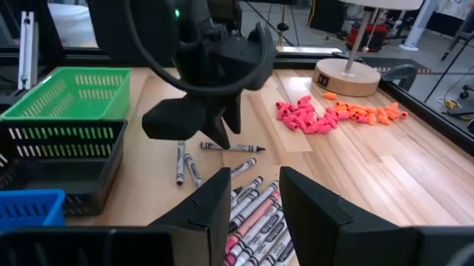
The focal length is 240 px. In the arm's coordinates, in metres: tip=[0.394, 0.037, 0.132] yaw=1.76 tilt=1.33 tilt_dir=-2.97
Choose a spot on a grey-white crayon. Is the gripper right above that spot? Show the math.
Grey-white crayon: at (188, 159)
Going straight down, the gripper lands: below the image
Offset right in the image ≈ -0.063 m
Offset up in the image ≈ 0.162 m
Image right, in the arm's axes = (cos(yaw), sin(yaw)) = (cos(1.76), sin(1.76)) = (-0.188, 0.982)
Image up, in the arm's axes = (-sin(yaw), cos(yaw)) = (-0.982, -0.188)
Move = offset right * image right + offset up * image up = -0.063 * (-0.188, 0.982) + 0.162 * (-0.982, -0.188) = (-0.147, -0.092) m
Target = tip + move = (0.394, 0.037) + (-0.147, -0.092) = (0.247, -0.055) m
Distance to move = sqrt((-0.147)^2 + (-0.092)^2) = 0.173 m
Lined up (within 0.02 m)? 0.173 >= 0.02, so no
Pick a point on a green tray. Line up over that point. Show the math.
Green tray: at (83, 93)
Going straight down, the gripper lands: below the image
Offset right in the image ≈ -0.261 m
Offset up in the image ≈ 0.291 m
Image right, in the arm's axes = (cos(yaw), sin(yaw)) = (cos(1.76), sin(1.76)) = (-0.188, 0.982)
Image up, in the arm's axes = (-sin(yaw), cos(yaw)) = (-0.982, -0.188)
Move = offset right * image right + offset up * image up = -0.261 * (-0.188, 0.982) + 0.291 * (-0.982, -0.188) = (-0.237, -0.311) m
Target = tip + move = (0.394, 0.037) + (-0.237, -0.311) = (0.157, -0.274) m
Distance to move = sqrt((-0.237)^2 + (-0.311)^2) = 0.391 m
Lined up before moving (within 0.02 m)? 0.391 >= 0.02, so no
